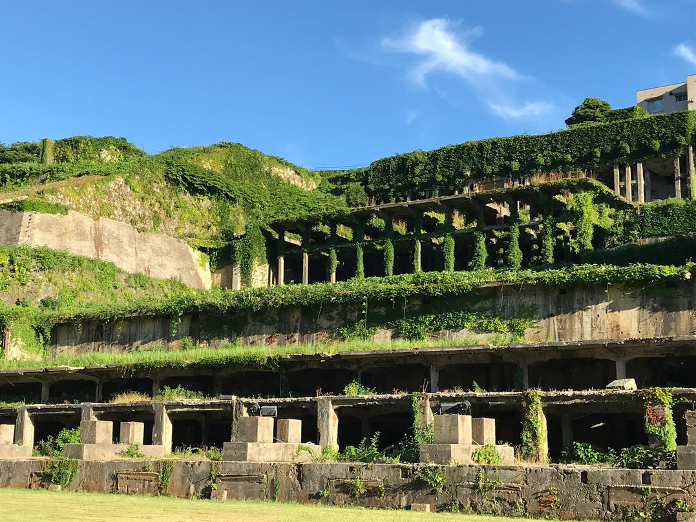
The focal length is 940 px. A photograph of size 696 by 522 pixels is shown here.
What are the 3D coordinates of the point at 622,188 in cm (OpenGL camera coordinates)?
(1503, 394, -5160)

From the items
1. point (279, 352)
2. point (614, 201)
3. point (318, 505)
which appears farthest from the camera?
point (614, 201)

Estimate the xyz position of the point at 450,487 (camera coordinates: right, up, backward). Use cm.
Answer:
(222, -492, -2050)

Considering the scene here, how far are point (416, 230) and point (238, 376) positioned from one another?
535 inches

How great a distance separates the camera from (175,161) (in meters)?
55.7

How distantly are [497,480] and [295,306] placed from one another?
21666 millimetres

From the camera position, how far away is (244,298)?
41311 mm

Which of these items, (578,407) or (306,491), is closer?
(306,491)

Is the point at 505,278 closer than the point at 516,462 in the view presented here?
No

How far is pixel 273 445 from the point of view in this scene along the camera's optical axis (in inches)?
963

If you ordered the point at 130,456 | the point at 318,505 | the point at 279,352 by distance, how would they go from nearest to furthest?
the point at 318,505
the point at 130,456
the point at 279,352

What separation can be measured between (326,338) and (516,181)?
19.3 metres

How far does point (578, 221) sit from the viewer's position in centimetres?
4272

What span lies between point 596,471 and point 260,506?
290 inches

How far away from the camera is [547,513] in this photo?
19111 mm

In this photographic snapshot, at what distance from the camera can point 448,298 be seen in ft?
125

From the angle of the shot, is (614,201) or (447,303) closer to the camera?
(447,303)

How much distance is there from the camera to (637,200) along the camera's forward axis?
50.8 metres

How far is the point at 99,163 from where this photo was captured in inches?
2275

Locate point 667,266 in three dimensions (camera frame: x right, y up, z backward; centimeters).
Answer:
(1184, -20, -3497)

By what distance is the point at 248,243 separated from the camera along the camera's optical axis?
50.7 m

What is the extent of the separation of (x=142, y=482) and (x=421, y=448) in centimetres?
760

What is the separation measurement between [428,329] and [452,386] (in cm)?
346
